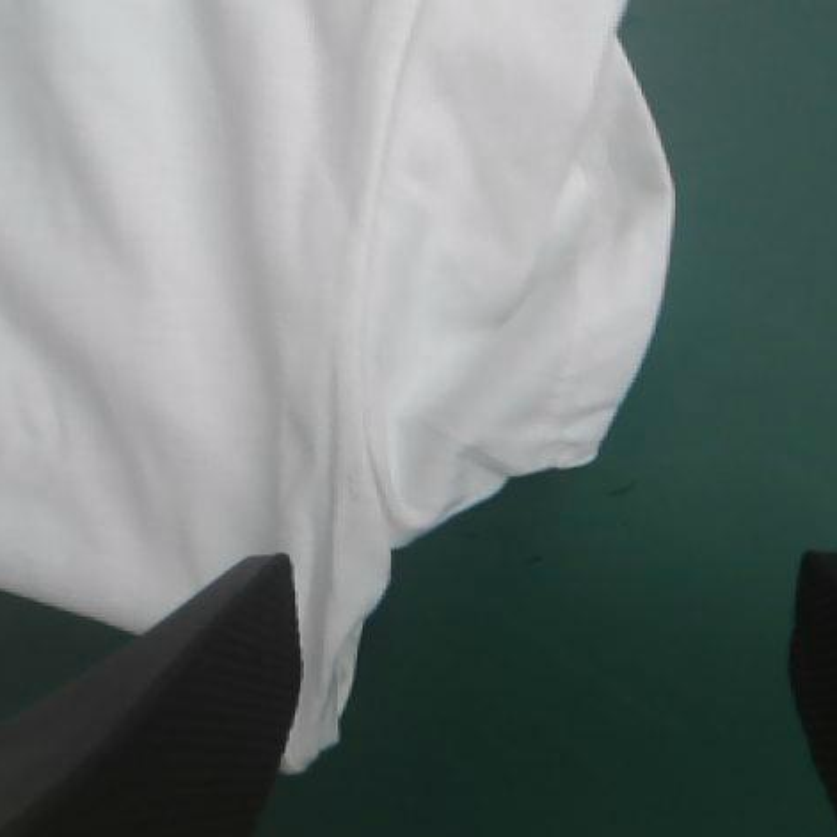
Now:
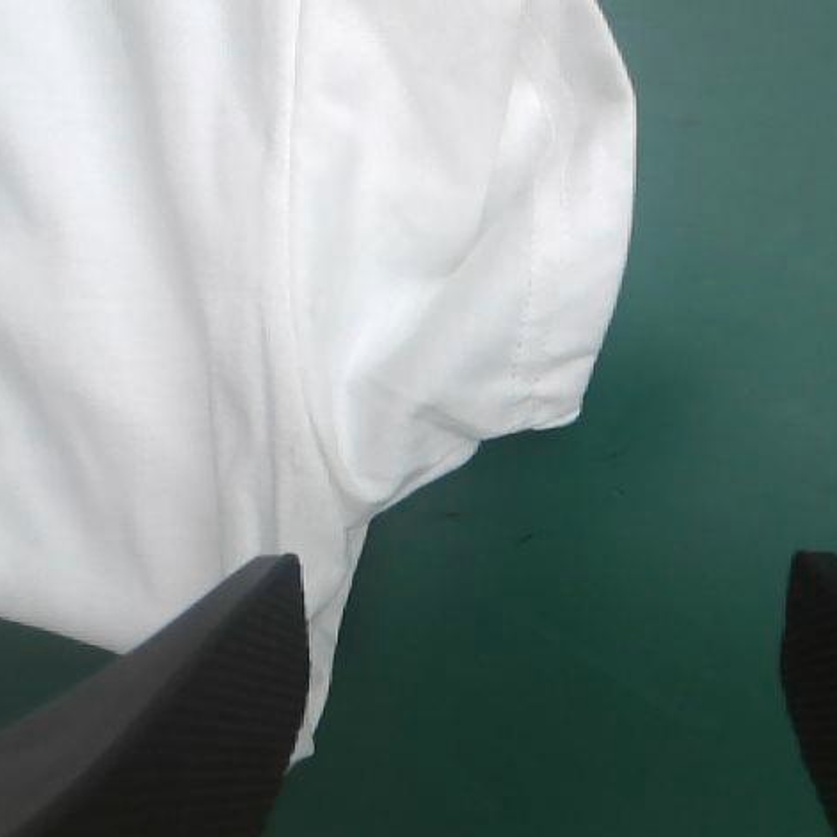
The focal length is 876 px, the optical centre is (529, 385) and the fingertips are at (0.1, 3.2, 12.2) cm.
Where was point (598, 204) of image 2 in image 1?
[633, 281]
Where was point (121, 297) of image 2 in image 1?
[198, 328]
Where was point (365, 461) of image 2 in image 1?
[411, 490]
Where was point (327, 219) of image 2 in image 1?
[396, 278]
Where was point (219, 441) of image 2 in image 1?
[283, 466]
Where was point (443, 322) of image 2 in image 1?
[490, 373]
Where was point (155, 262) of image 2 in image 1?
[233, 300]
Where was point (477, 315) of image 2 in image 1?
[520, 369]
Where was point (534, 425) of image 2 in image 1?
[557, 464]
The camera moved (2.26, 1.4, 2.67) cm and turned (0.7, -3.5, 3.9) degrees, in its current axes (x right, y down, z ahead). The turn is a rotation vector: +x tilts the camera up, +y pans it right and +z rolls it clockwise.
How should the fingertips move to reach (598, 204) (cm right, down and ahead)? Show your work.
In image 1: (633, 281)
Lens distortion: small
Corrected for the turn = (633, 281) rotated by (-0.7, 3.5, -3.9) degrees = (680, 282)
Shift in x = 680 - 598 = 82 px
Pixels from centre = 680 - 529 = 151 px
Depth = (focal length * move right - pixels from centre * move ahead) / shift = (876 * 2.26 - 151 * 2.67) / 82 = (1979.76 - 403.17) / 82 = 1576.59 / 82 = 19.2 cm
Right of the camera = (x - centre x) * depth / focal length = (598 - 529) * 19.2 / 876 = 1.5 cm
Down from the camera = (y - centre y) * depth / focal length = (204 - 385) * 19.2 / 876 = -4.0 cm
Offset = (right, down, depth) - fingertips = (1.5, -4.0, 19.2) - (0.1, 3.2, 12.2) = (1.4, -7.2, 7.0) cm
Between the fingers? no
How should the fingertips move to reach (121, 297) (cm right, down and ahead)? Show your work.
In image 1: (198, 328)
Lens distortion: small
Corrected for the turn = (198, 328) rotated by (-0.7, 3.5, -3.9) degrees = (255, 360)
Shift in x = 255 - 121 = 134 px
Pixels from centre = 255 - 529 = -274 px
Depth = (focal length * move right - pixels from centre * move ahead) / shift = (876 * 2.26 - (-274) * 2.67) / 134 = (1979.76 - (-731.58)) / 134 = 2711.34 / 134 = 20.2 cm
Right of the camera = (x - centre x) * depth / focal length = (121 - 529) * 20.2 / 876 = -9.4 cm
Down from the camera = (y - centre y) * depth / focal length = (297 - 385) * 20.2 / 876 = -2.0 cm
Offset = (right, down, depth) - fingertips = (-9.4, -2.0, 20.2) - (0.1, 3.2, 12.2) = (-9.5, -5.2, 8.0) cm
Between the fingers? no
